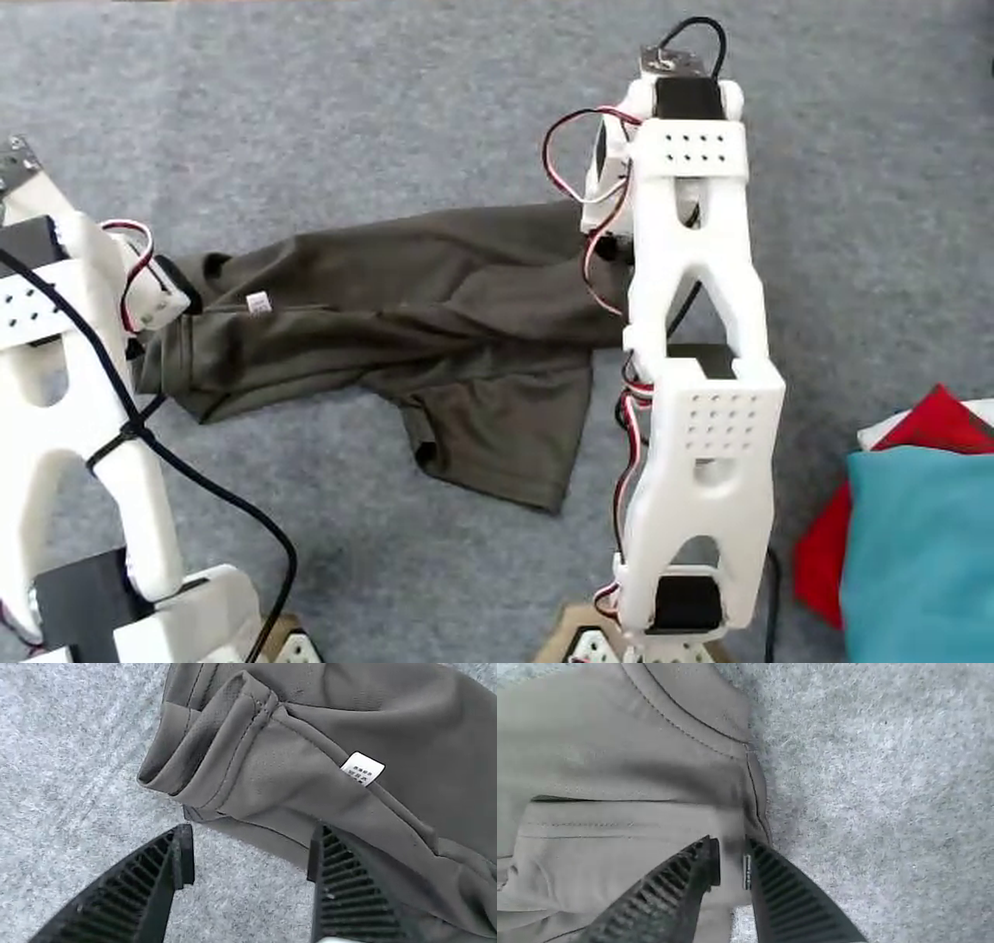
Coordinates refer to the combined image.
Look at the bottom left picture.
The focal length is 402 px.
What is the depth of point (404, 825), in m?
0.18
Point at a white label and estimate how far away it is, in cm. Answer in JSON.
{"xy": [362, 771], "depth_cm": 17.7}
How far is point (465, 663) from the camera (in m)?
0.20
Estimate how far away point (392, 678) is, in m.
0.18
